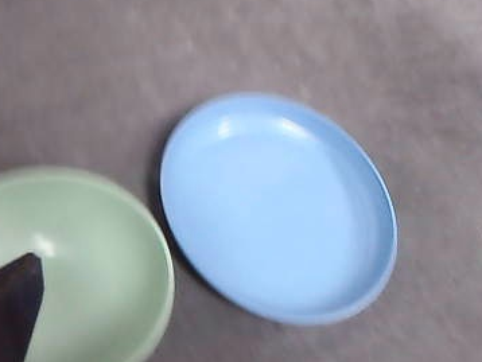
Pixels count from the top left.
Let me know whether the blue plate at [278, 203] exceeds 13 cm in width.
yes
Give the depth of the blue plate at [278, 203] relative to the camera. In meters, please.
0.491 m
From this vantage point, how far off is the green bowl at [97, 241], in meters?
0.402 m
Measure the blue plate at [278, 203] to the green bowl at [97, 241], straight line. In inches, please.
5.9 in
